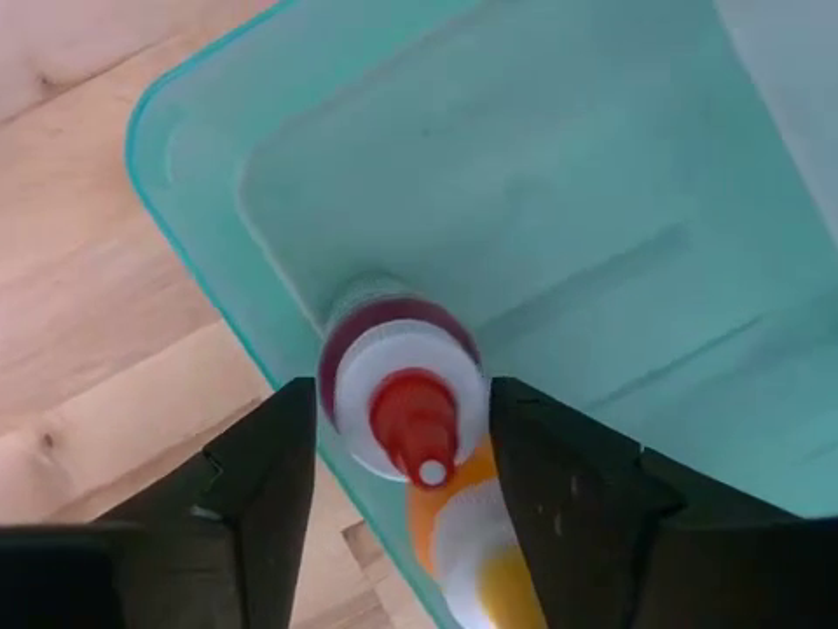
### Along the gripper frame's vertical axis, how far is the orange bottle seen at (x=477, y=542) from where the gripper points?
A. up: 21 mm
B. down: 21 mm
B

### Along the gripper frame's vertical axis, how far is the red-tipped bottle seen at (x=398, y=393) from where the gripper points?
up: 10 mm

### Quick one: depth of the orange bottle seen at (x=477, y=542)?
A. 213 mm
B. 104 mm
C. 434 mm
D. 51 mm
B

